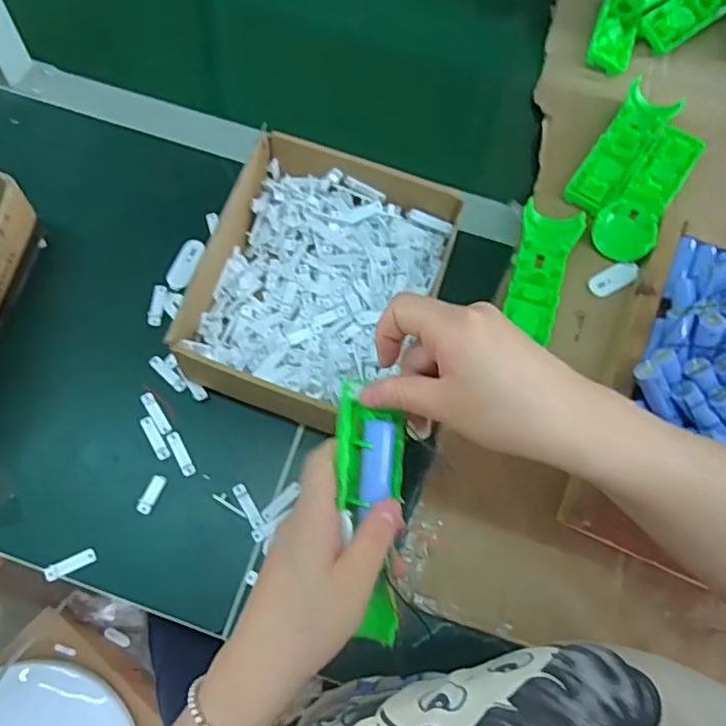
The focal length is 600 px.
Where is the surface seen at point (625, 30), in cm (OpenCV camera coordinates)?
(26.8, -34.2, 66.6)

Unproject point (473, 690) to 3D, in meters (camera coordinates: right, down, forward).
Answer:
(0.055, 0.165, 0.301)

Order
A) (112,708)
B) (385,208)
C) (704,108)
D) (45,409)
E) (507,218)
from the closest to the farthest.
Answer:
(45,409) → (385,208) → (507,218) → (704,108) → (112,708)

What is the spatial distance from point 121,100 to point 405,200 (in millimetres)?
305

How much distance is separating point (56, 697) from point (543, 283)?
969mm

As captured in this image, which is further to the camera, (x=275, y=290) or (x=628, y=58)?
(x=628, y=58)

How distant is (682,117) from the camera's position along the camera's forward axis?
65.0 cm

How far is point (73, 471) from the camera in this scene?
17.95 inches

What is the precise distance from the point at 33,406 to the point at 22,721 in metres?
0.735

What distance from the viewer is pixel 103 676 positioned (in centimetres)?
97.8

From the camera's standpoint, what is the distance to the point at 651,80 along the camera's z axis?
2.204 ft

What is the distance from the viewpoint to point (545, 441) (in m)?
0.317

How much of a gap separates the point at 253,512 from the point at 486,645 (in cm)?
19.9

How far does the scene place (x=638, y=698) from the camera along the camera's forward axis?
0.272 m

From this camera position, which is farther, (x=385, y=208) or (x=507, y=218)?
(x=507, y=218)

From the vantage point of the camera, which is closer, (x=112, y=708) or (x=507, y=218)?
(x=507, y=218)

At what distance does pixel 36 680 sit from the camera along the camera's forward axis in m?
0.924

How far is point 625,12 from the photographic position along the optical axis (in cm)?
66.4

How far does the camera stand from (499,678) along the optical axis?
12.05 inches

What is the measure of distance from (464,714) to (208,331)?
1.062 feet

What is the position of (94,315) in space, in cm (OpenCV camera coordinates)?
(-23.1, -4.1, 50.4)

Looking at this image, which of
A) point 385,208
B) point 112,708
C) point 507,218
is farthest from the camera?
point 112,708

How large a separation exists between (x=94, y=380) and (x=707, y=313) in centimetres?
48.6
